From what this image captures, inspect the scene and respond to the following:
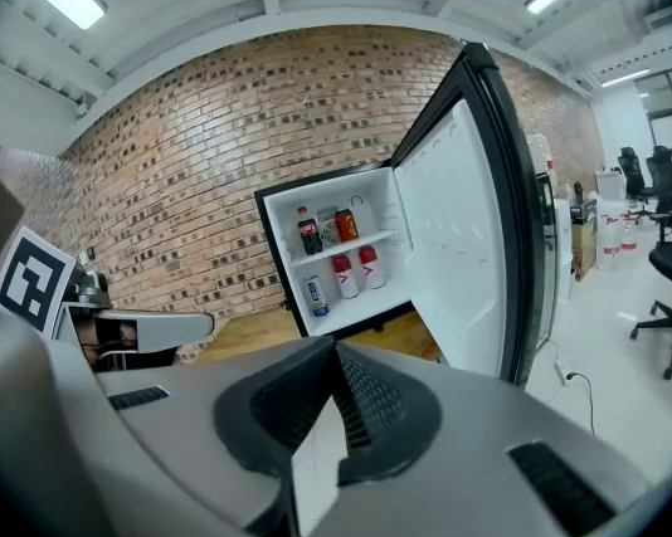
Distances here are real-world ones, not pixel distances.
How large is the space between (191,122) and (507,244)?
1.479 m

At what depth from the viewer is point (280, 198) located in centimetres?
48.8

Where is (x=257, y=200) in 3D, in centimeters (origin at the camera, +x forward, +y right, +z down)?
(46.1, -20.9, -17.6)

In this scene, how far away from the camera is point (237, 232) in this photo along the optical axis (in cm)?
97.6

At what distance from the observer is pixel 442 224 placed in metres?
0.335

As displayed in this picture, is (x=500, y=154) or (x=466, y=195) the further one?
(x=466, y=195)

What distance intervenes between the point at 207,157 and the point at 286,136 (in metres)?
0.481

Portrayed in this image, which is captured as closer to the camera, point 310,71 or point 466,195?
point 466,195

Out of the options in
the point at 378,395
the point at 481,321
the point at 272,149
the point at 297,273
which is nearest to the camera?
the point at 378,395

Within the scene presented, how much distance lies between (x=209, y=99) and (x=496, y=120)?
4.679ft

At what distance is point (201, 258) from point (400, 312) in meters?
1.073

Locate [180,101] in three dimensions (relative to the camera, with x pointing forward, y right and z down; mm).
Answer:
(717, -1008, -1023)

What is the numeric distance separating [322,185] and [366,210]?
0.281m

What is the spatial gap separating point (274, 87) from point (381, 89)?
674 mm

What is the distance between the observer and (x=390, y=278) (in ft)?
2.451

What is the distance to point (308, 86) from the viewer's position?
2.697 ft

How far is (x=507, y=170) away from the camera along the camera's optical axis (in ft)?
0.399

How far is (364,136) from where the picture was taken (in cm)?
94.3

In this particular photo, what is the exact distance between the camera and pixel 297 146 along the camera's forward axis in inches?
35.84

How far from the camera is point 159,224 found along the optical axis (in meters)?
0.892

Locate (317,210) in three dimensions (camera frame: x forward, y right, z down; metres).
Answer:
(0.691, -0.069, -0.217)

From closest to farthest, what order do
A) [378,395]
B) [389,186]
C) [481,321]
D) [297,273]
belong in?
[378,395], [481,321], [389,186], [297,273]

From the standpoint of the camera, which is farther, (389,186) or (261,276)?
(261,276)
